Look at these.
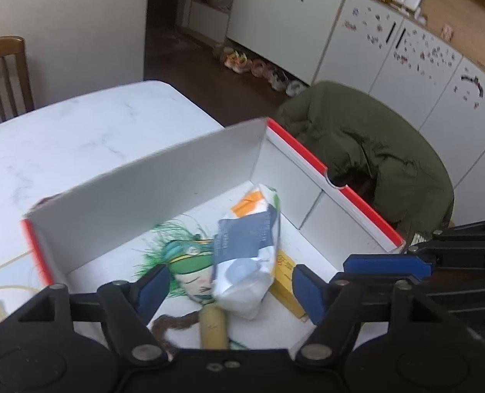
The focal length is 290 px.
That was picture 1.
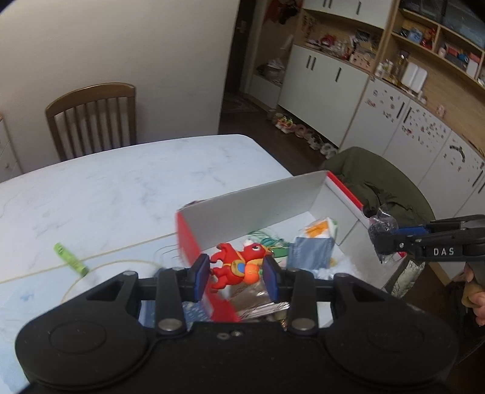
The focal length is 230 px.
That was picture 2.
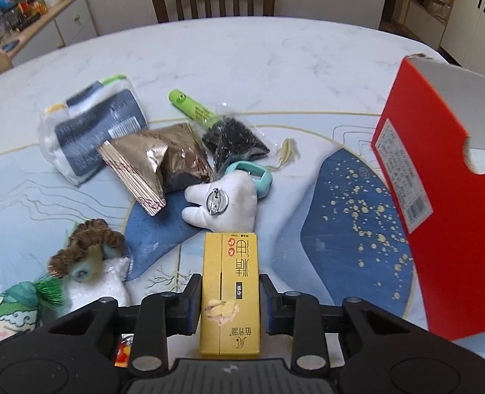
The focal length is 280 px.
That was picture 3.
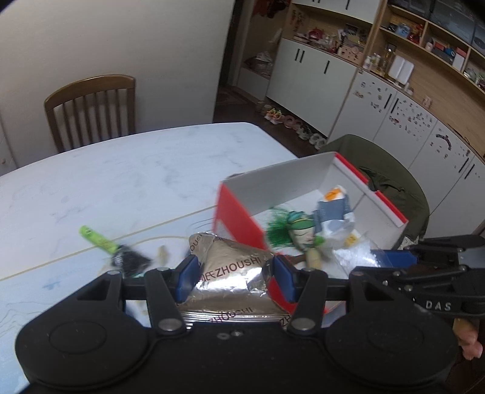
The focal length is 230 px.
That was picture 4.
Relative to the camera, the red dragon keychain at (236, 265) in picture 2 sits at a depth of 15.0 centimeters.
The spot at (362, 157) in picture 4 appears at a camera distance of 75.5 centimeters.
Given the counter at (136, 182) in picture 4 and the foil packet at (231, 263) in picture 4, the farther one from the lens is the counter.
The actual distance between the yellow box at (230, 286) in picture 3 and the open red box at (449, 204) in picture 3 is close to 15.7 centimeters.
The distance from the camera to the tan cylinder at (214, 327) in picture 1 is 23.5 centimeters.
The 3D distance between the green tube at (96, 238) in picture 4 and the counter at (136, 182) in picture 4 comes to 15.3 centimeters.
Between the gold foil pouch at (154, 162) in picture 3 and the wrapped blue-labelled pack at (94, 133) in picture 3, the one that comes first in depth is the gold foil pouch.
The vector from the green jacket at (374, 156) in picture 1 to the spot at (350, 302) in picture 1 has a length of 65.0 centimeters.
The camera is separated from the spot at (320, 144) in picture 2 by 219.4 centimeters.
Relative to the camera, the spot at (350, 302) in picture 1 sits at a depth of 8.7 centimeters.
